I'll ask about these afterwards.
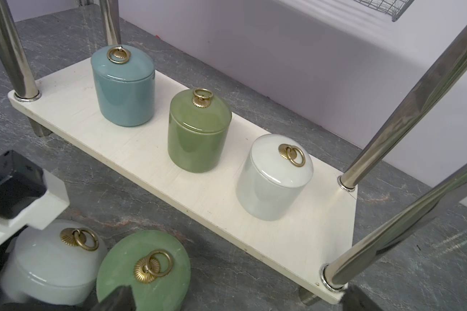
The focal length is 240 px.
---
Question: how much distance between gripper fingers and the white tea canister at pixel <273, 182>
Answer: 0.169 meters.

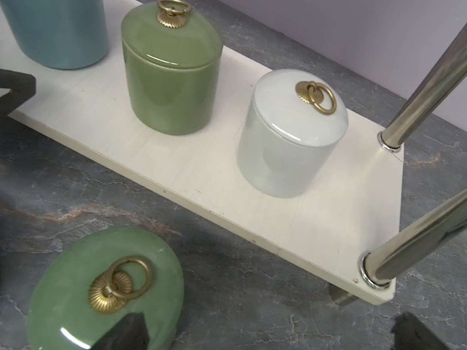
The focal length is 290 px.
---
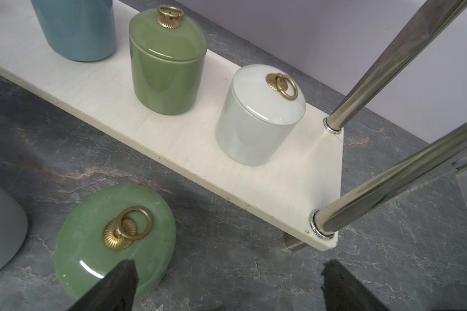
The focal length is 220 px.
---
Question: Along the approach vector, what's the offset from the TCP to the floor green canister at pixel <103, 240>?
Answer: 0.043 meters.

